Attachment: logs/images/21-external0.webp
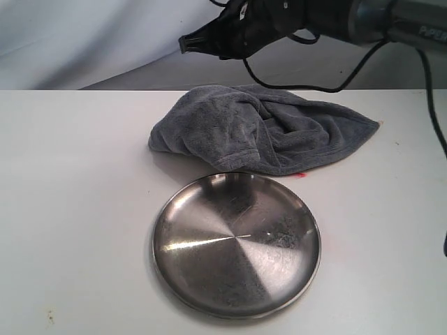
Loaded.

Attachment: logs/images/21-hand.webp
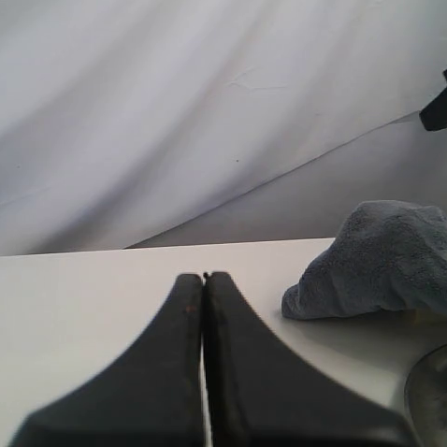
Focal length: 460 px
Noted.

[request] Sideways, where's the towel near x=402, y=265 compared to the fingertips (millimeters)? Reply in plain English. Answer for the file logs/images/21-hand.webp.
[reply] Estimate: 139 millimetres right.
